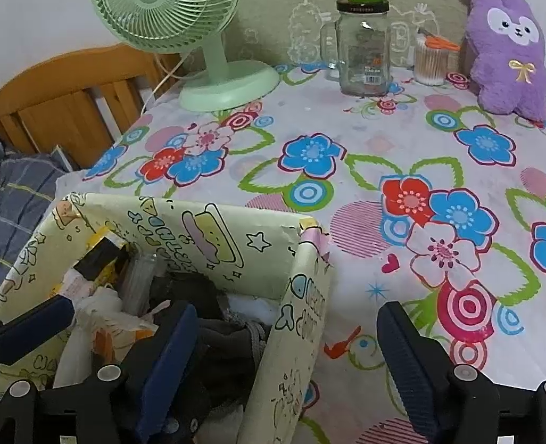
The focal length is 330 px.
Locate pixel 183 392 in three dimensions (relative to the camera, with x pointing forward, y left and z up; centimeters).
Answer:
(9.6, 3.0, -5.7)

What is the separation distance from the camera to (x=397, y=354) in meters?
0.092

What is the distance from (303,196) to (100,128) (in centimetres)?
72.6

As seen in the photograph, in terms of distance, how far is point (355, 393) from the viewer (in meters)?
0.186

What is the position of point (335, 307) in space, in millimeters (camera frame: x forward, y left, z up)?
(231, -45, -63)

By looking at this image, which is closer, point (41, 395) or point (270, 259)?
point (41, 395)

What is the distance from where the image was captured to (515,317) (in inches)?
7.51

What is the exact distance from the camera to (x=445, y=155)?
32.5 cm

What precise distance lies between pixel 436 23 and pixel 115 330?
1.966 feet

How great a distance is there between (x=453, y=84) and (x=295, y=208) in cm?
36.9

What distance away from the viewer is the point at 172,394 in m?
0.083

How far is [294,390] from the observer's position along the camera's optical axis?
135 mm

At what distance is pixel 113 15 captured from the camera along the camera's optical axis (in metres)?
0.344

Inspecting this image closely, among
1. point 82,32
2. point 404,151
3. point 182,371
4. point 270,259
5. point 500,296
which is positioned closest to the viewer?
point 182,371

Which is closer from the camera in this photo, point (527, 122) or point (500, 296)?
point (500, 296)

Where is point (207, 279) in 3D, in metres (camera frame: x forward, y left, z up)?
(0.210, 0.043, -0.037)

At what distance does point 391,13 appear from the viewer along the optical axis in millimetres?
446

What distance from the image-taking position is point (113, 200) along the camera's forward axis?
0.199 metres

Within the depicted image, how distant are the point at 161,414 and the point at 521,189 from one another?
36.5 centimetres

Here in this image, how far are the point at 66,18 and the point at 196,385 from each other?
33.76 inches

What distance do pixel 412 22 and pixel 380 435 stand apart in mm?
574

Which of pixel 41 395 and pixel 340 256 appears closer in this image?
pixel 41 395

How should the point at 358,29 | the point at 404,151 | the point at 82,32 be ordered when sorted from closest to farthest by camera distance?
the point at 404,151 < the point at 358,29 < the point at 82,32
